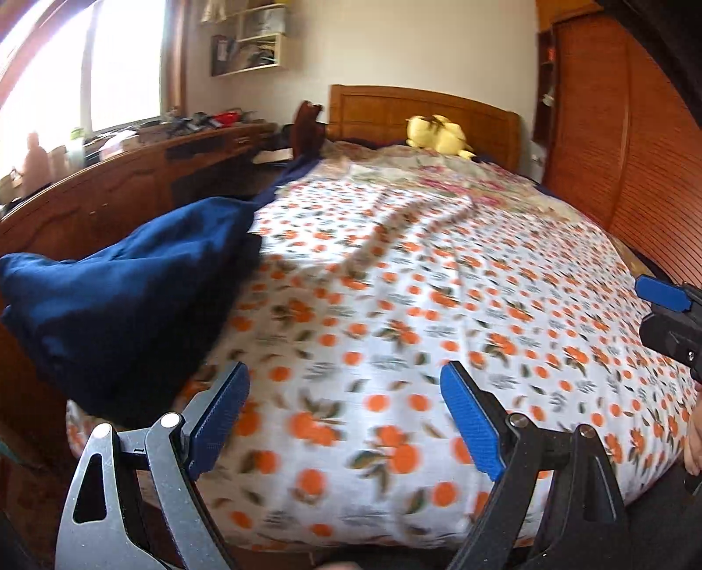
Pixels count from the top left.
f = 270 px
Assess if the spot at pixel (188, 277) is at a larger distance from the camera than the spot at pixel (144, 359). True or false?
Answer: True
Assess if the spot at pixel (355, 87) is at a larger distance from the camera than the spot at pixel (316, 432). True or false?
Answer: True
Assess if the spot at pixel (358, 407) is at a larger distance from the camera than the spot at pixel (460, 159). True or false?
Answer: False
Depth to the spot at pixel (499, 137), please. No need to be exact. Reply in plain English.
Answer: 59 inches, roughly.
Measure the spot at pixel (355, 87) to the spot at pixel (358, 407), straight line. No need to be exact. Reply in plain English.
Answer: roughly 79 inches
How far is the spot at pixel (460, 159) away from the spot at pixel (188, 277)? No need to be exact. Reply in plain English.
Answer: Estimated: 63 inches.
